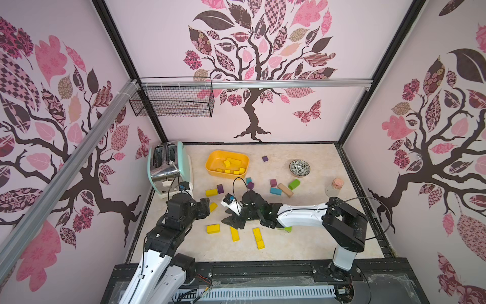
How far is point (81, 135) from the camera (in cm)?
62.9
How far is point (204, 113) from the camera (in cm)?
88.7
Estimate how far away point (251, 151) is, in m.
1.217
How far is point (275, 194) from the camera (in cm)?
99.6
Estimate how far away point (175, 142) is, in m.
0.984
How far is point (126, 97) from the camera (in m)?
0.814
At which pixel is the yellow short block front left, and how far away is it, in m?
(213, 229), 0.855 m
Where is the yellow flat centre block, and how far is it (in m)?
(234, 162), 1.116 m
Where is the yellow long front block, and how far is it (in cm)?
(257, 231), 85.9 cm
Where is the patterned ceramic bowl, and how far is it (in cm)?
(298, 168), 108.9 cm
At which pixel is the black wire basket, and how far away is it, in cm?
(171, 102), 123.6 cm
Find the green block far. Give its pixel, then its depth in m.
(295, 184), 1.026 m
